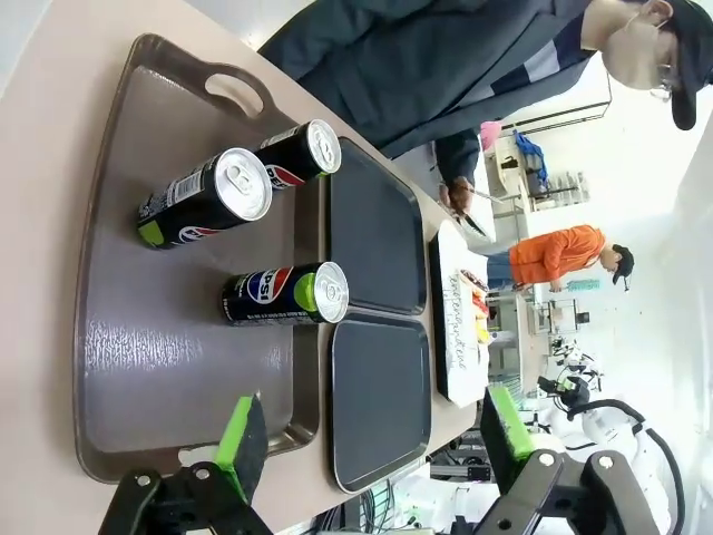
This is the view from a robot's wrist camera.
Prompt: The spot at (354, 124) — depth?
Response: Approx. 73.0 centimetres

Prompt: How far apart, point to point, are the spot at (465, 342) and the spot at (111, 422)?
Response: Approx. 79.3 centimetres

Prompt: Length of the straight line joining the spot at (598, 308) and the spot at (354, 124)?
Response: Approx. 409.6 centimetres

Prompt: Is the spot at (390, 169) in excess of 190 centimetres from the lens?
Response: No

